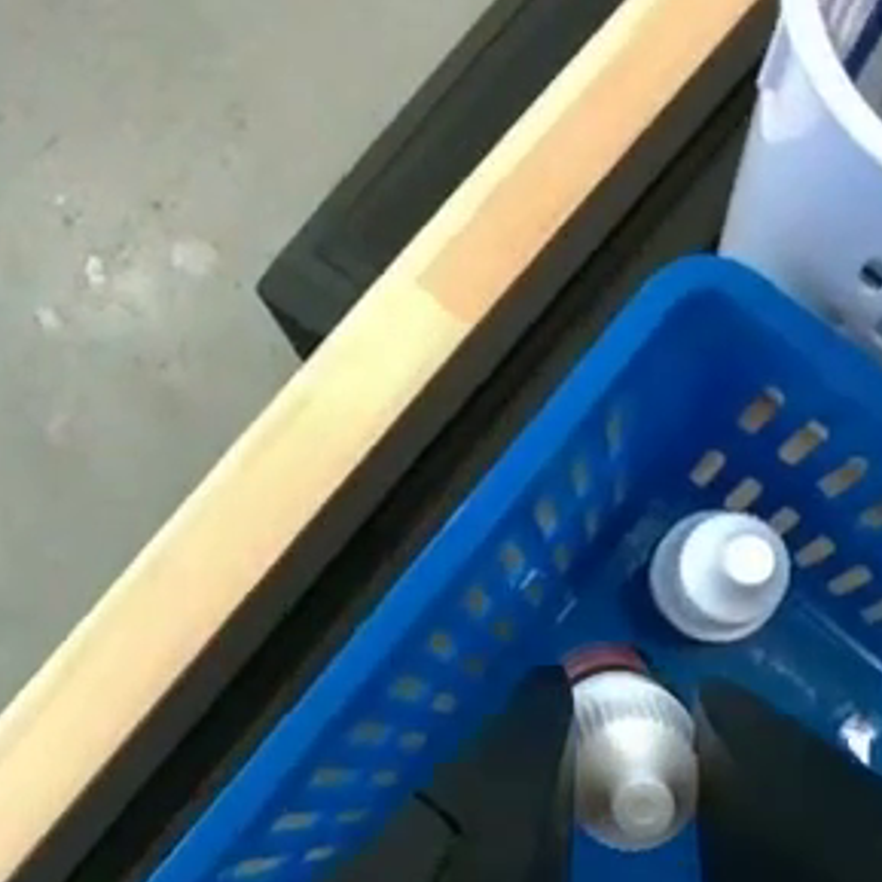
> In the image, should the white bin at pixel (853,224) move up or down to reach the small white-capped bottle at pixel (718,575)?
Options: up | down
down
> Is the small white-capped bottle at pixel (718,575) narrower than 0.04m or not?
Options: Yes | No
Yes
